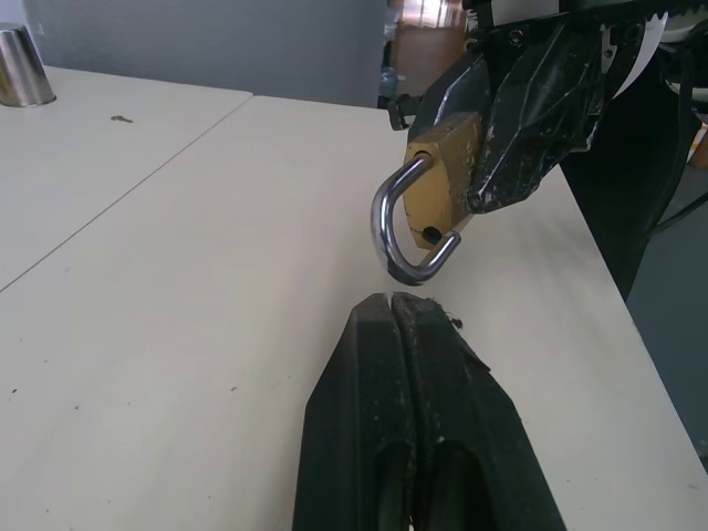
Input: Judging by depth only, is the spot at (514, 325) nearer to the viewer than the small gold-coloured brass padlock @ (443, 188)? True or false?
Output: false
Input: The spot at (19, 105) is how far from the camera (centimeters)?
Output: approx. 47.7 cm
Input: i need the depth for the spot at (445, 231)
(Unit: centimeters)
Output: approx. 10.9 cm
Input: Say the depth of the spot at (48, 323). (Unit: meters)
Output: approx. 0.234 m
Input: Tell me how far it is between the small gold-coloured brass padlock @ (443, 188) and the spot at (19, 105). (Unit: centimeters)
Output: approx. 56.4 cm
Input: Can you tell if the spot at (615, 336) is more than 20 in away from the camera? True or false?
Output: false
